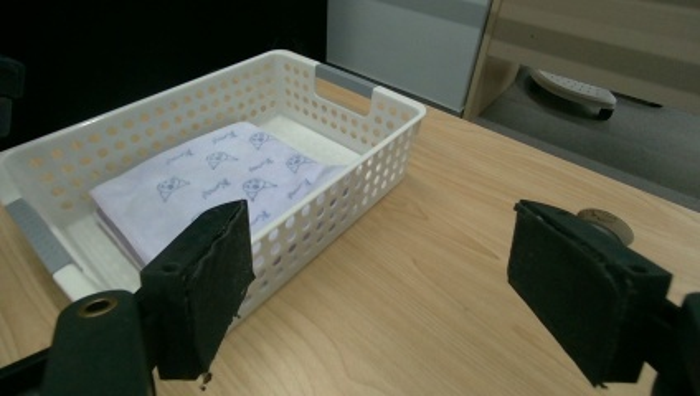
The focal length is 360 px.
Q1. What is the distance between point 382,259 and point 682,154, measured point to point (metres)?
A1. Somewhere around 1.703 m.

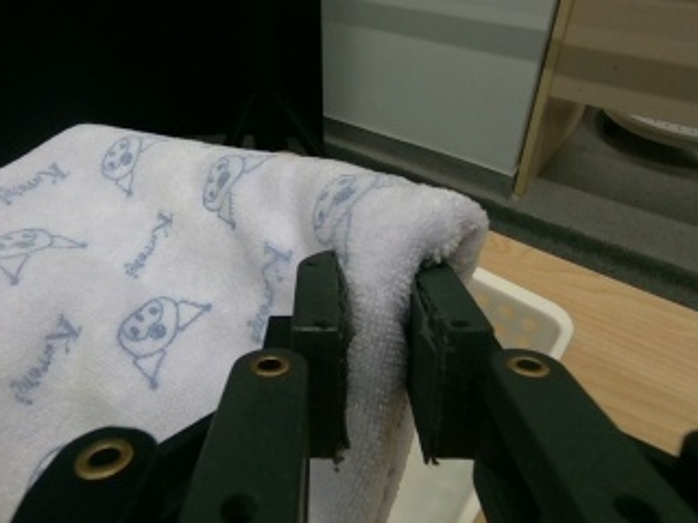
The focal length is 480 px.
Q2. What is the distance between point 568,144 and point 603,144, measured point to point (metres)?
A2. Somewhere around 0.114 m.

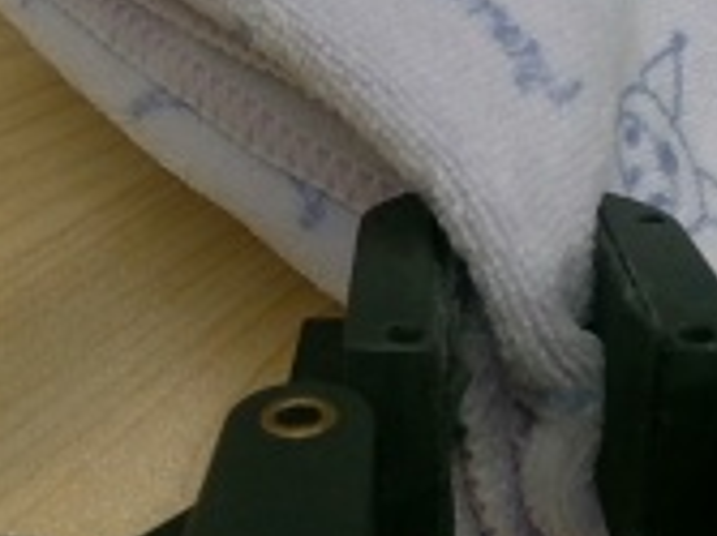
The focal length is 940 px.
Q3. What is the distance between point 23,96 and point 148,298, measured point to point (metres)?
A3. Somewhere around 0.042 m.

